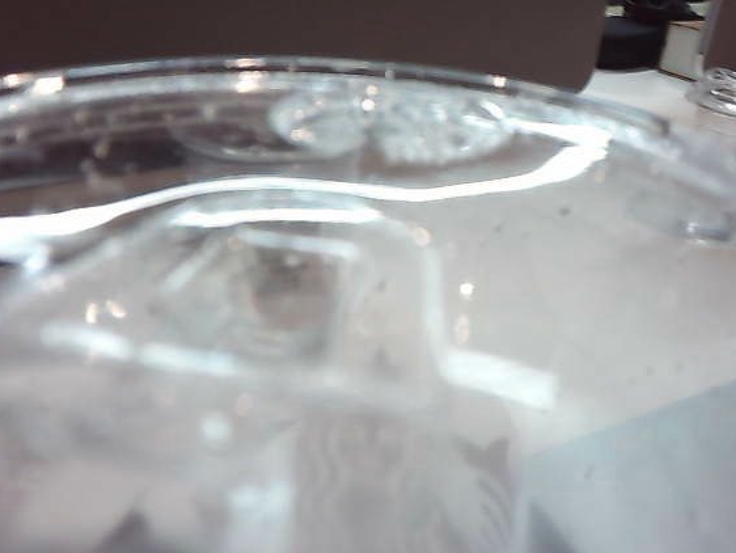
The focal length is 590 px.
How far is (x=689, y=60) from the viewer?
2.839 ft

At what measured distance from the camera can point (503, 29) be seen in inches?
24.84

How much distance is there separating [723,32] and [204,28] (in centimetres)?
68.5

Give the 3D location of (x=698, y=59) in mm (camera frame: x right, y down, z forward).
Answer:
(462, -303, 822)

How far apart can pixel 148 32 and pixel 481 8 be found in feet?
1.053

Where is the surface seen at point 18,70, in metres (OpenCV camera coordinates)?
(-0.265, -0.157, 0.471)

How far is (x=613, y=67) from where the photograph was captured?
95.2 centimetres

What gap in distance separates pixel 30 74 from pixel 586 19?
0.557 meters

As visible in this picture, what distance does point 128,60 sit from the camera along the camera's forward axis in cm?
50.0

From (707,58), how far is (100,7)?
75.3 cm

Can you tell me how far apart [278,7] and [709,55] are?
61.4cm

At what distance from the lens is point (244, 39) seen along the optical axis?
52.8 cm

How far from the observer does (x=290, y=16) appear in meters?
0.534

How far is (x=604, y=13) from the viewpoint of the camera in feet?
2.224

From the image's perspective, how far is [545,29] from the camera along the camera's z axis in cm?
65.5

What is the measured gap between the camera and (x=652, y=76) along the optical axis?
3.098 ft

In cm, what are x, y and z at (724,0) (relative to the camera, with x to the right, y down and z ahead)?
(46.4, -35.9, 76.5)
